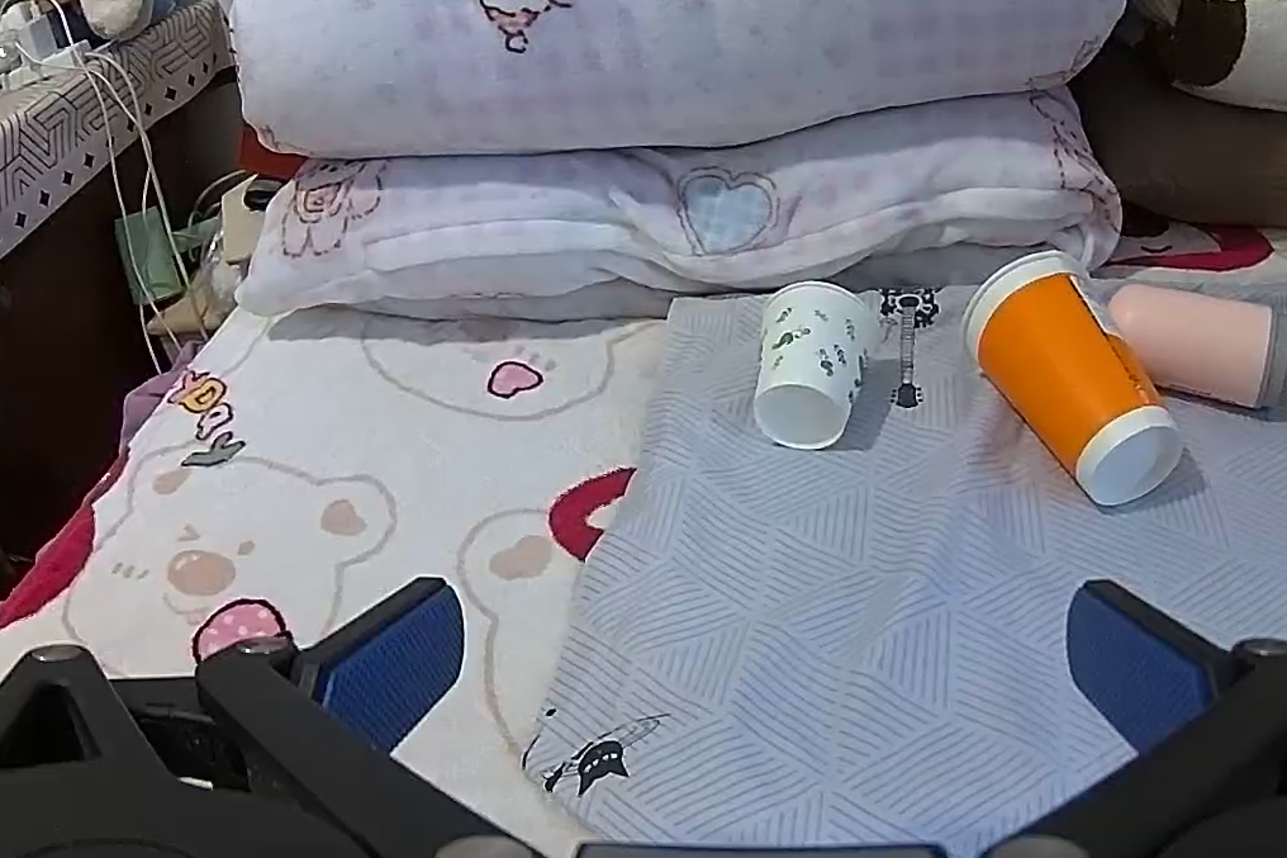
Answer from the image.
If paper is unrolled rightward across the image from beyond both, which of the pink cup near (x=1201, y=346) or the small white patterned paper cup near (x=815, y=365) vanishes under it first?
the small white patterned paper cup
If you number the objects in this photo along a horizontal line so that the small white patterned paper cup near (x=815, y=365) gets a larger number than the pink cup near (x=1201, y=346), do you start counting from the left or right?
right
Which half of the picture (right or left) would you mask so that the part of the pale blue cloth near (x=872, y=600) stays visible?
left
